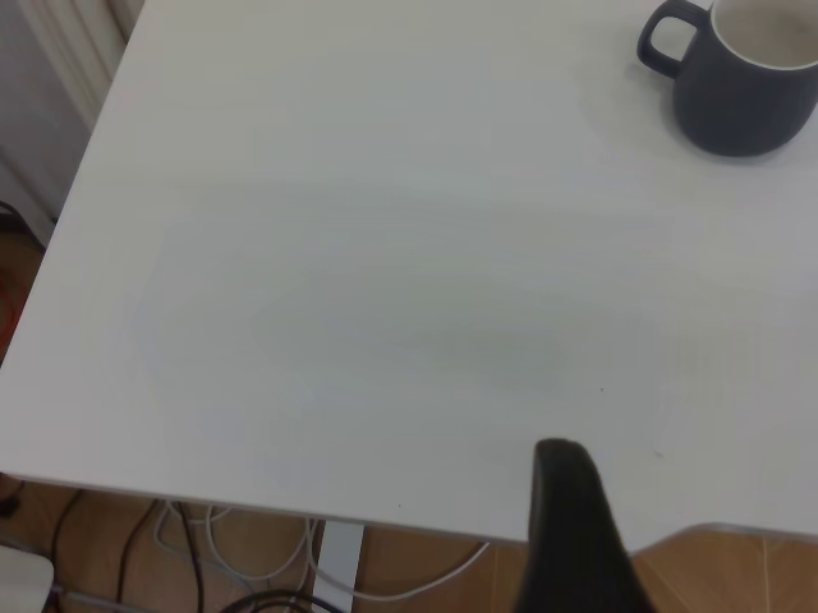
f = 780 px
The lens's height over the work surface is 48.5cm.
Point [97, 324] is 0.0cm above the work surface.
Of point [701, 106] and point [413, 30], point [413, 30] is lower.
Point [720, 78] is 7.3cm above the work surface.
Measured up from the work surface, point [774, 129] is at 3.8cm.
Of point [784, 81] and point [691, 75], point [691, 75] is lower.
